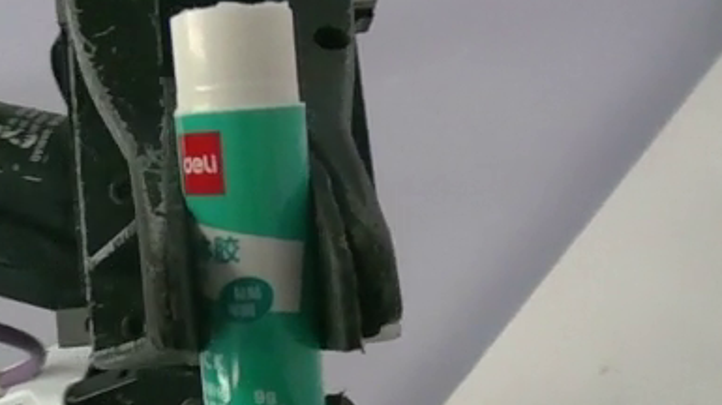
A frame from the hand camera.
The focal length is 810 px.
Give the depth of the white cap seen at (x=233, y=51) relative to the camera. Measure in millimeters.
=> 112
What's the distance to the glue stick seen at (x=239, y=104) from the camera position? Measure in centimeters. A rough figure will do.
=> 11
